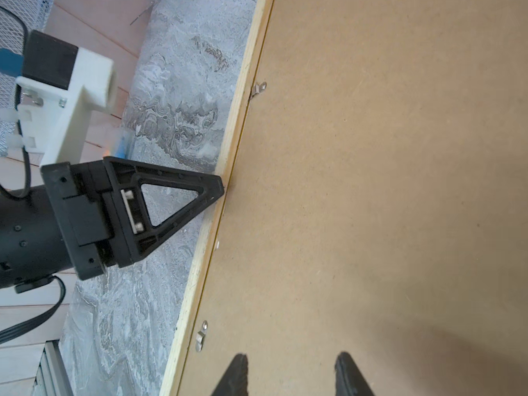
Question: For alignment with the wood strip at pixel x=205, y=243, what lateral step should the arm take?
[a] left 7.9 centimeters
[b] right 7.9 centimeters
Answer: [a]

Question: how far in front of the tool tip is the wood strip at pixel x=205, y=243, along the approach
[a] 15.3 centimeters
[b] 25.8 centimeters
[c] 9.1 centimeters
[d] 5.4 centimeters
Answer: [a]

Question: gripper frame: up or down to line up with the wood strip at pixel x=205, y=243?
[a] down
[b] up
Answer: [a]

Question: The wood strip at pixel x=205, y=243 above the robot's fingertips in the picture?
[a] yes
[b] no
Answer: [a]

